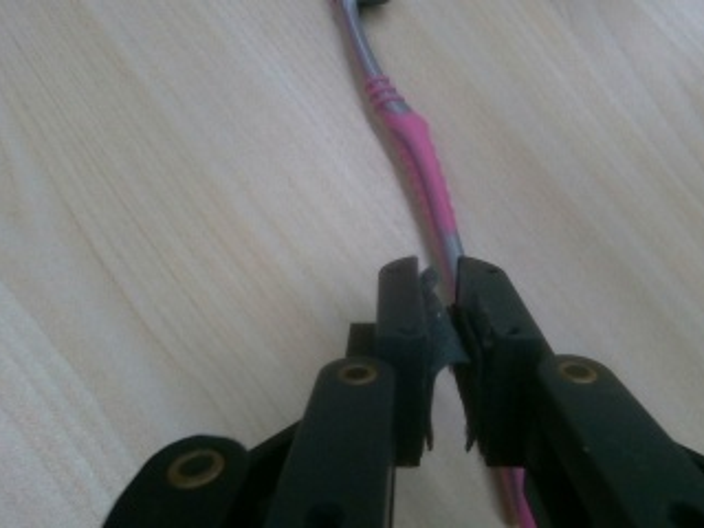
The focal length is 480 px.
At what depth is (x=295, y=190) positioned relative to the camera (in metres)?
0.14

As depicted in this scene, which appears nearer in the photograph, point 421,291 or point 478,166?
point 421,291

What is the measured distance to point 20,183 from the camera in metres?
0.14

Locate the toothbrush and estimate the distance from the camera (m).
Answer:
(412, 141), 0.139 m

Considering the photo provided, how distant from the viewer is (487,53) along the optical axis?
0.15m

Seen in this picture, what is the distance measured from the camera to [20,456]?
0.404ft

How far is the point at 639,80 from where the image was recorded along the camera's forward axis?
0.498 feet

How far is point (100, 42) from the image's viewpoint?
14.5cm

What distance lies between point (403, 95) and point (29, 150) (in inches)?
4.18

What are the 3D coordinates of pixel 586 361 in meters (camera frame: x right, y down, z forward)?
(0.035, 0.015, 0.069)

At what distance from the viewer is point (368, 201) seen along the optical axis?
13.9 centimetres

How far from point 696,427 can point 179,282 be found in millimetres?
152

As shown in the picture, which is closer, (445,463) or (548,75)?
(445,463)

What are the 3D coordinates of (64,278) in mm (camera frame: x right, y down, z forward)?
(-75, 4, 132)

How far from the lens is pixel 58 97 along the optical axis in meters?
0.14

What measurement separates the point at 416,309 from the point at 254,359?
0.205ft

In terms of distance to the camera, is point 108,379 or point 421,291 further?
point 108,379
